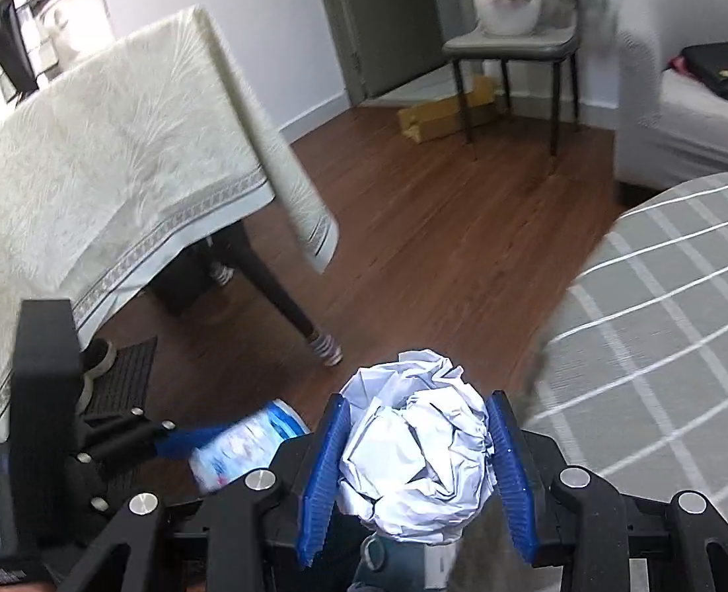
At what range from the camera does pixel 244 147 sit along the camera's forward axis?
477 millimetres

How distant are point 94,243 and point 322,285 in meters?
0.709

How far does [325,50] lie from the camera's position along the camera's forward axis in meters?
1.927

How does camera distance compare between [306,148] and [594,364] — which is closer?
[594,364]

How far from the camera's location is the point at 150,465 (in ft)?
2.639

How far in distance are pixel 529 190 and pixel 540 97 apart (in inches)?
24.83

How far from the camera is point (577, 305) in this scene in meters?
0.174

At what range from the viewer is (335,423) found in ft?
0.336

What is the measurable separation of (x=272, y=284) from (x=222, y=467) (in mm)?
549

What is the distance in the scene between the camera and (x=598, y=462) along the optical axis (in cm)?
12.1

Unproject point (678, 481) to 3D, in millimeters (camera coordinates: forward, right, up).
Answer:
(103, 111, -69)

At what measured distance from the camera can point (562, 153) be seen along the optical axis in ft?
4.133

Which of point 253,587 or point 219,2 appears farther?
point 219,2

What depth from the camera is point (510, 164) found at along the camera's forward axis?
1.281 meters

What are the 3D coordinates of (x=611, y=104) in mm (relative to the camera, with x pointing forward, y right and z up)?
(1249, 949, 764)

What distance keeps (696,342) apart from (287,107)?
2117 millimetres

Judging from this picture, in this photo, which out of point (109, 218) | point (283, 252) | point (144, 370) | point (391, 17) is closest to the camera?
point (109, 218)

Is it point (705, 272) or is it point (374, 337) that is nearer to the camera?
point (705, 272)

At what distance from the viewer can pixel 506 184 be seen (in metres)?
1.198

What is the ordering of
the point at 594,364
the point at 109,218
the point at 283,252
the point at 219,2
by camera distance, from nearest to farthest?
the point at 594,364, the point at 109,218, the point at 283,252, the point at 219,2

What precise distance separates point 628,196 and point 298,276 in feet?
3.302

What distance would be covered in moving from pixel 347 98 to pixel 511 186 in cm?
139.1

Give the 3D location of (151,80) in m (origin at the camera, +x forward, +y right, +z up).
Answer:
(0.379, -0.257, 0.247)
